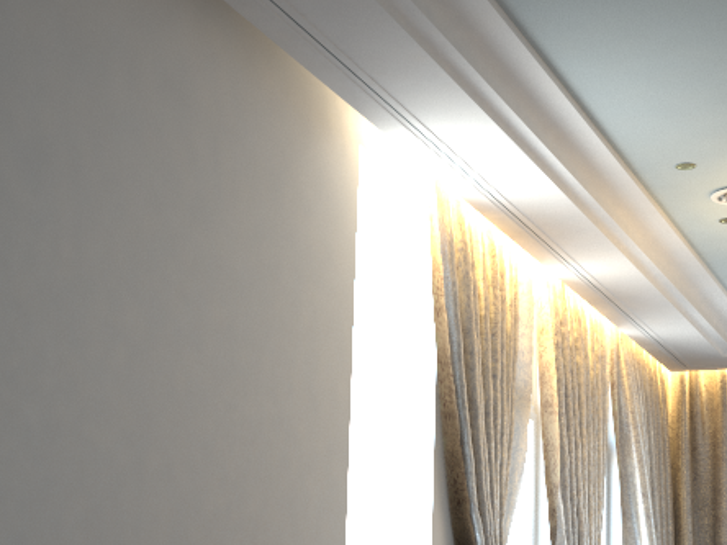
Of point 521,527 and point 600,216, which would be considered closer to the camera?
point 600,216

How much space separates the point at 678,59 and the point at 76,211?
3.74 meters

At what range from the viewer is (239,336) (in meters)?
7.39

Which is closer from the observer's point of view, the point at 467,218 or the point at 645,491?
the point at 467,218

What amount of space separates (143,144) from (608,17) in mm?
2614

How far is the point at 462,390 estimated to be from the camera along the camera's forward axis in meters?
9.89

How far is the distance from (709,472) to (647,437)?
1.46 meters

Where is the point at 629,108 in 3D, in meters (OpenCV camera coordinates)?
(1.61, -0.98, 8.99)

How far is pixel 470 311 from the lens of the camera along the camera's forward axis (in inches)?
399

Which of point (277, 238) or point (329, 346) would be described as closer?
point (277, 238)

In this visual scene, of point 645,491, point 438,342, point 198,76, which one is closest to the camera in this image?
point 198,76

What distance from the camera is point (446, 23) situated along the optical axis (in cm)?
756

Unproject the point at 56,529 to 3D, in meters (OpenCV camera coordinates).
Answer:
(-1.25, 1.05, 5.83)

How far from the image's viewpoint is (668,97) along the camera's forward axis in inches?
346

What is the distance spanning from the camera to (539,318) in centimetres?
1202

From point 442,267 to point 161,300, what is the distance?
3626 mm

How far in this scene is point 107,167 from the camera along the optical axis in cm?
641

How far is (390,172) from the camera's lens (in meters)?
9.48

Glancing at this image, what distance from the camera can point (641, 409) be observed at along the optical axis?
46.8ft

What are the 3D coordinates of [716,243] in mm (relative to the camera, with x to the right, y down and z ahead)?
(2822, -227, 11773)

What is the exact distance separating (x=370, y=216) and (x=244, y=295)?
3.03m

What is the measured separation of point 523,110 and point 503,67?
0.51 m

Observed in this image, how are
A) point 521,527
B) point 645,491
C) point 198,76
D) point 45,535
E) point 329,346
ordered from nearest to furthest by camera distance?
point 45,535, point 198,76, point 329,346, point 521,527, point 645,491
